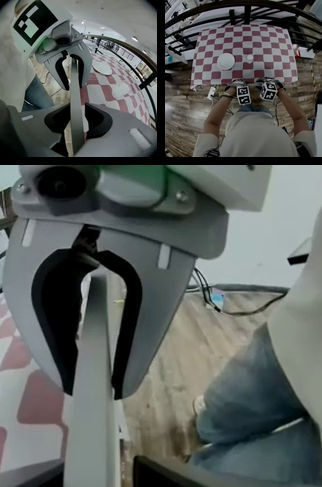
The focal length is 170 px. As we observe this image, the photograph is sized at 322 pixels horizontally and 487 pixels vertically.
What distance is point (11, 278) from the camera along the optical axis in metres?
0.068

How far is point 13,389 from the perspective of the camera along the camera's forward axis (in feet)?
0.493

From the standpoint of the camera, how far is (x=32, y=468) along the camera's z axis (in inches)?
1.85

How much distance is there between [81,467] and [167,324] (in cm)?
8.5

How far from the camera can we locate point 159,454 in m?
0.675

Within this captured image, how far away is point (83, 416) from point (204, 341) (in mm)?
1329

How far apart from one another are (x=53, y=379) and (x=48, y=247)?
0.078m

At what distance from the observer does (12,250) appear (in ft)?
0.214

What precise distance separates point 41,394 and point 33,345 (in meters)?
0.121

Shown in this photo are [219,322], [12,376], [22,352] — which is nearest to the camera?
[12,376]

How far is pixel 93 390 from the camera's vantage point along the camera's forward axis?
0.086 meters

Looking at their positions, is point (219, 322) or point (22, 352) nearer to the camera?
point (22, 352)

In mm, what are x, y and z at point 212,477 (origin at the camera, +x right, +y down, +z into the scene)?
(30, 66, 60)

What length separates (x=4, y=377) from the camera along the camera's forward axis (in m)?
0.163

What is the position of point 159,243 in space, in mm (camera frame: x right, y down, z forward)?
(1, -40, 82)

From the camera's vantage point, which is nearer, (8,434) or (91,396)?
(91,396)

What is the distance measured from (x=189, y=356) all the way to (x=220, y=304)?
732 millimetres

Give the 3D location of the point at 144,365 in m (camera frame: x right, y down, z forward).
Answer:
(-0.010, 0.023, 0.098)

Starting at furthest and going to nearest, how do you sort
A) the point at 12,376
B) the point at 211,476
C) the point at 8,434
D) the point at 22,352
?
1. the point at 22,352
2. the point at 12,376
3. the point at 8,434
4. the point at 211,476

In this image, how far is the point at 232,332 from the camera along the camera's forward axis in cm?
146.1

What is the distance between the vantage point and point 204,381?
1051 mm

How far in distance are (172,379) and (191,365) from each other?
0.595ft
